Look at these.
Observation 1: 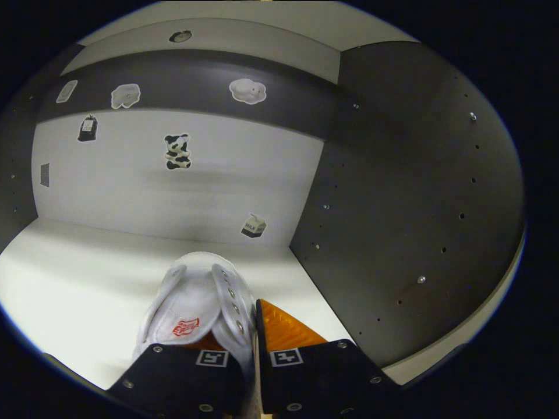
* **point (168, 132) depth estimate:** 18 cm
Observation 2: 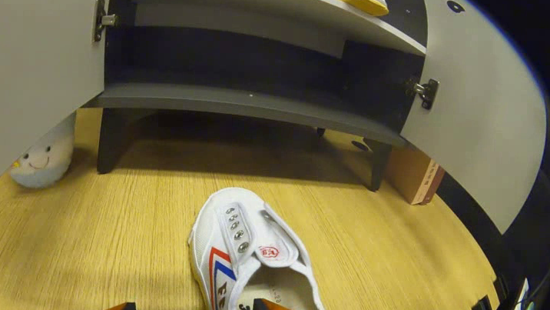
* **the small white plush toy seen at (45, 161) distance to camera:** 20 cm
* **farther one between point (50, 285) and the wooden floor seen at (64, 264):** The wooden floor seen at (64, 264)
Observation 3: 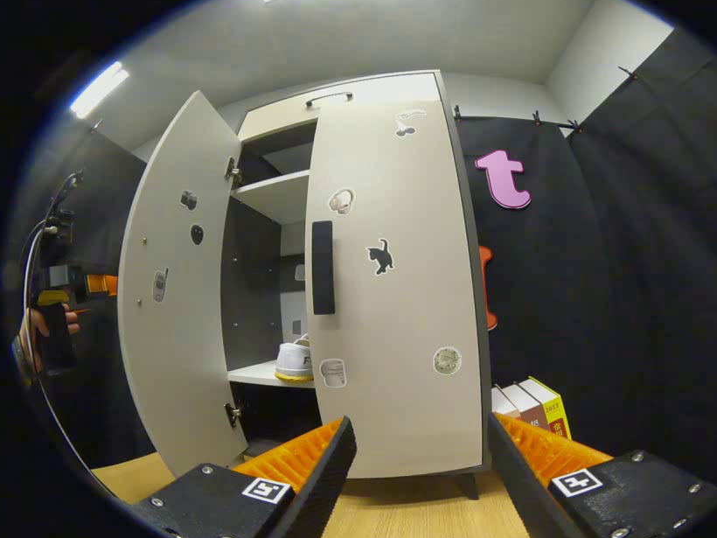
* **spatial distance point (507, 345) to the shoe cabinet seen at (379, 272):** 63 cm
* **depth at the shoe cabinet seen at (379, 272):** 45 cm
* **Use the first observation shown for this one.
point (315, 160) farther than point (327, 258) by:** 4 cm
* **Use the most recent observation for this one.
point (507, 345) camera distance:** 78 cm
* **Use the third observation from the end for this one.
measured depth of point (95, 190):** 16 cm
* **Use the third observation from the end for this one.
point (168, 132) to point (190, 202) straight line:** 11 cm
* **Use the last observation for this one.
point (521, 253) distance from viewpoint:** 84 cm
